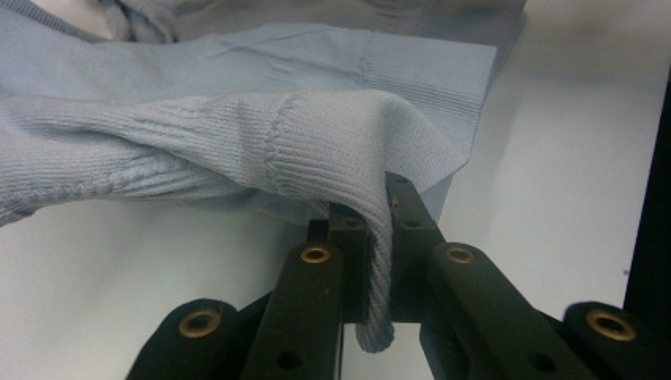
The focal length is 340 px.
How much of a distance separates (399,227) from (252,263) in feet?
0.376

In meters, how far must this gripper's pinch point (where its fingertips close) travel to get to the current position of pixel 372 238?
0.029

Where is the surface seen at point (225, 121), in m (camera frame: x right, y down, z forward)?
(-0.033, -0.020, 0.102)

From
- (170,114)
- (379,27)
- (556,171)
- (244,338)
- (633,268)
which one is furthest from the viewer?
(379,27)

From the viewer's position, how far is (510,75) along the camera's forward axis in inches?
8.29

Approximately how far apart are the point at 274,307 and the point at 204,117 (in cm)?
6.9

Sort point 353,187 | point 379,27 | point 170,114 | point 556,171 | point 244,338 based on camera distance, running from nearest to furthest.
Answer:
point 244,338 → point 353,187 → point 170,114 → point 556,171 → point 379,27

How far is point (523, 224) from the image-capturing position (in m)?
0.171

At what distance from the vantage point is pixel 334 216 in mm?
87

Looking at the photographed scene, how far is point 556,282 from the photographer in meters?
0.159

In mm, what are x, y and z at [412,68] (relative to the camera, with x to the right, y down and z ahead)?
(36, -58, 162)

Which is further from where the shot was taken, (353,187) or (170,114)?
(170,114)

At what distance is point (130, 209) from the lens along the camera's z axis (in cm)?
19.6

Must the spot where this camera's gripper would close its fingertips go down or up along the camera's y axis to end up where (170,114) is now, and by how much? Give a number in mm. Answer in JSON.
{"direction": "up", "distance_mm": 31}

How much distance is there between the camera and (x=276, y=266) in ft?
0.573

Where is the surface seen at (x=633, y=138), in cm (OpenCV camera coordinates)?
(16.2, -2.8, 18.5)

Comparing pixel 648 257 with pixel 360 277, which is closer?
pixel 360 277

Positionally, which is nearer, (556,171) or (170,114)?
(170,114)

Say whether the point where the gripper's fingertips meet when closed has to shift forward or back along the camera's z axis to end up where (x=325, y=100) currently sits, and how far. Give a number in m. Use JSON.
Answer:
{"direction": "back", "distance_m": 0.018}

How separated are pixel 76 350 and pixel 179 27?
215mm

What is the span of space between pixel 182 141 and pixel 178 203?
99 millimetres

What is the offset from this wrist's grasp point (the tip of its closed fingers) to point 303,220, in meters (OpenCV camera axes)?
(-0.027, 0.009, 0.067)

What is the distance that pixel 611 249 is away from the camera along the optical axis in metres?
0.162

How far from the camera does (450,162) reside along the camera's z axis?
13.6 centimetres

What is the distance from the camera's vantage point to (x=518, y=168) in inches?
7.25

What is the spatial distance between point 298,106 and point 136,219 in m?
0.148
